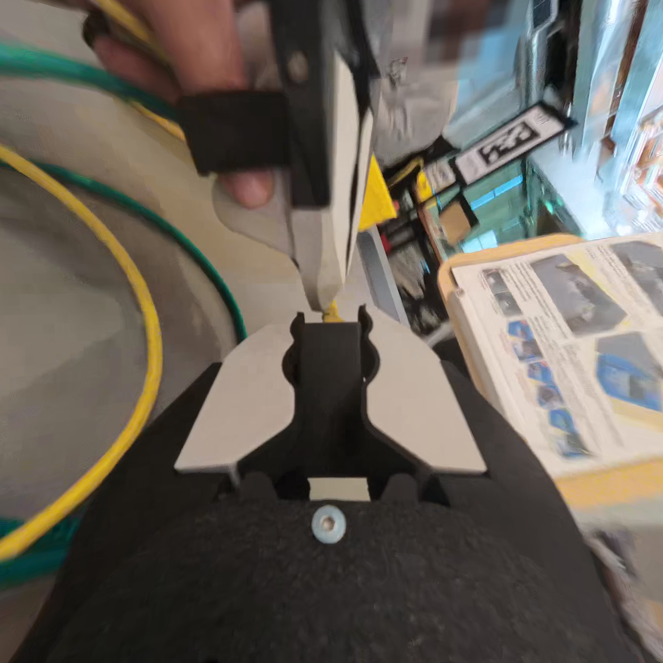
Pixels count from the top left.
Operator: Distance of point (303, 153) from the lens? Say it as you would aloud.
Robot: nine centimetres
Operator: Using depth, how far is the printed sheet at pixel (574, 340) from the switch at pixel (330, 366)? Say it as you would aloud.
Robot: forty centimetres
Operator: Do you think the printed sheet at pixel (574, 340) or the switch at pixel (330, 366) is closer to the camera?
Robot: the switch
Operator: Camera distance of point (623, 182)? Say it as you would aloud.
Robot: three hundred sixty-one centimetres
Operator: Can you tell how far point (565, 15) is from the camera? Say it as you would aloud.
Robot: three hundred seventy-six centimetres
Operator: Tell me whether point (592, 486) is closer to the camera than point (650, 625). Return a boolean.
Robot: true
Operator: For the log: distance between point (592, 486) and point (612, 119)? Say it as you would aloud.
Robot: five hundred eighty-six centimetres
